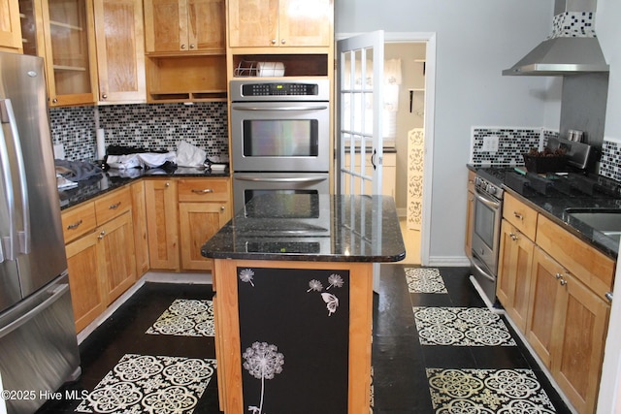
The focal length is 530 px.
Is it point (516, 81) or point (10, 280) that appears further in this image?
point (516, 81)

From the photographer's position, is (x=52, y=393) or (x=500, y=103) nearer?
(x=52, y=393)

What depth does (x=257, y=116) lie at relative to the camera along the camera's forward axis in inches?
151

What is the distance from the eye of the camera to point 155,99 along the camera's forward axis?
4176 millimetres

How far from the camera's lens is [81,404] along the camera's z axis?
250 cm

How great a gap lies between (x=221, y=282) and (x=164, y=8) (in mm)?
2683

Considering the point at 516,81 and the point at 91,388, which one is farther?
the point at 516,81

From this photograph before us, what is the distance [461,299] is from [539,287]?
1064 mm

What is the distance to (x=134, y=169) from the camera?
4098 millimetres

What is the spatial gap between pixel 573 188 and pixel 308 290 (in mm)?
1911

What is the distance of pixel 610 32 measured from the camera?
125 inches

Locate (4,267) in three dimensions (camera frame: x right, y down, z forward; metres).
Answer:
(-1.25, 0.25, 2.15)

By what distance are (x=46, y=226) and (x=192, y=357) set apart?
1.06m

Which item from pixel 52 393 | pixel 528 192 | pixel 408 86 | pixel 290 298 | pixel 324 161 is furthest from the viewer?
pixel 408 86

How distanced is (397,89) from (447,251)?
2.34m

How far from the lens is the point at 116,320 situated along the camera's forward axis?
3.42 meters

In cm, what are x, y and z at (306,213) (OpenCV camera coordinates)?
(-2, 3, 248)

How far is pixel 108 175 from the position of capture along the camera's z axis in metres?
3.86

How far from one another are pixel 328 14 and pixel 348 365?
2566 millimetres

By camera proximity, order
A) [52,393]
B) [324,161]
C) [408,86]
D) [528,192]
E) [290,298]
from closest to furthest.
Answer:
1. [290,298]
2. [52,393]
3. [528,192]
4. [324,161]
5. [408,86]

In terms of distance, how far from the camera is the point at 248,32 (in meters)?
3.76

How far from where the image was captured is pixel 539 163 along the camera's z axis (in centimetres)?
348

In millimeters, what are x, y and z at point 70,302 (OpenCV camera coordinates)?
(-1226, 485, 2691)
